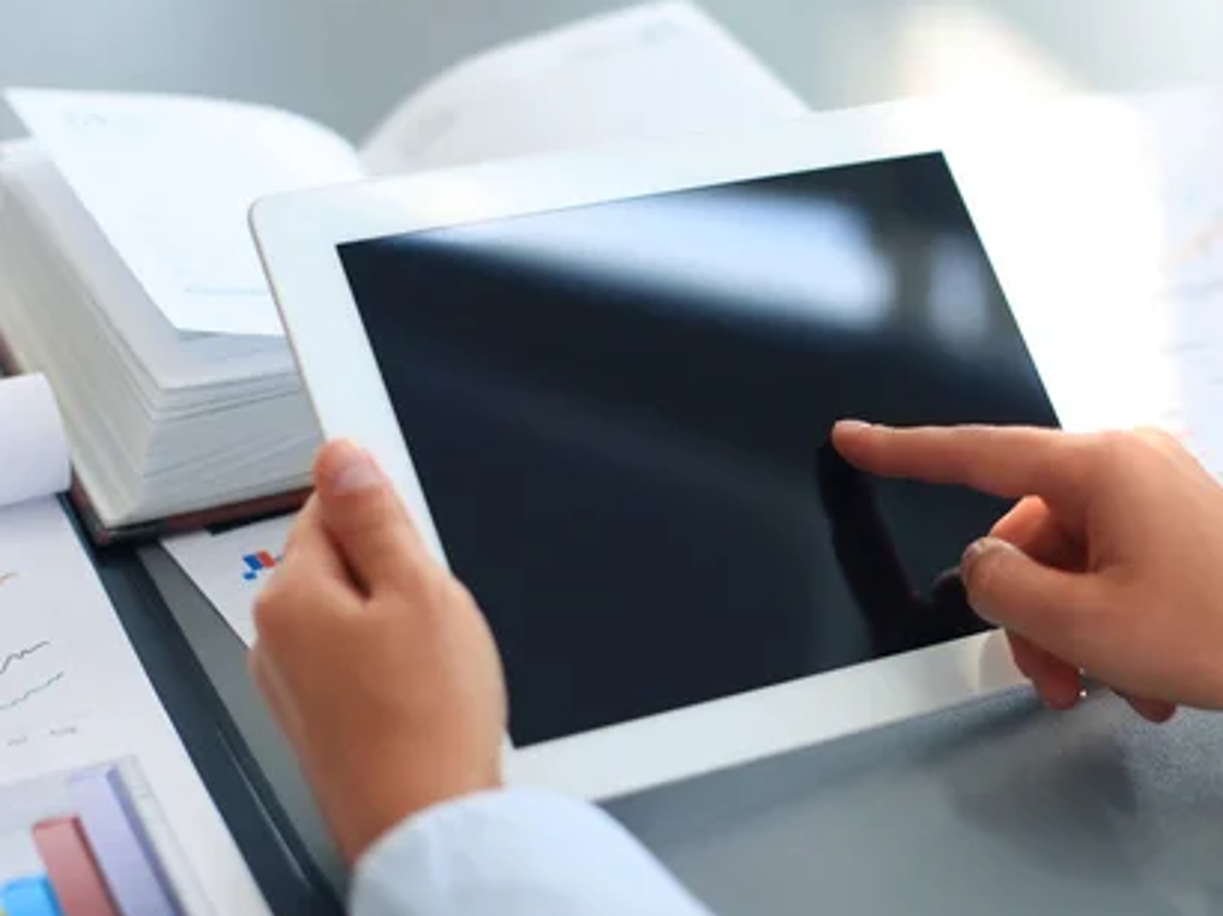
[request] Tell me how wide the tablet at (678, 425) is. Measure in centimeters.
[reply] The tablet at (678, 425) measures 23.3 cm across.
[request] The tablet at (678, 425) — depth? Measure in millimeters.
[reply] In camera coordinates, the tablet at (678, 425) has a depth of 1002 mm.
